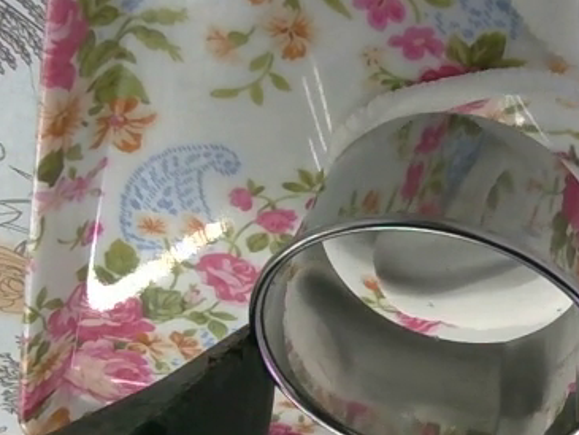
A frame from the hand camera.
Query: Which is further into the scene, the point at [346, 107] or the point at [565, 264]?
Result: I'd go with the point at [346, 107].
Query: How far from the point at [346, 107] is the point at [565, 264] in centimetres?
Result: I'd say 5.9 centimetres.
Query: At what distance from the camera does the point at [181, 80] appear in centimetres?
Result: 14.4 centimetres from the camera.
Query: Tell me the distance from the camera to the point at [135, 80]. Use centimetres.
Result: I'd say 14.5 centimetres.
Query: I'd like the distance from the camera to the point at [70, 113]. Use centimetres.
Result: 14.2 centimetres, roughly.
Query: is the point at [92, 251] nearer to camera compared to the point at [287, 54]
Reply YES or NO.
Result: NO.
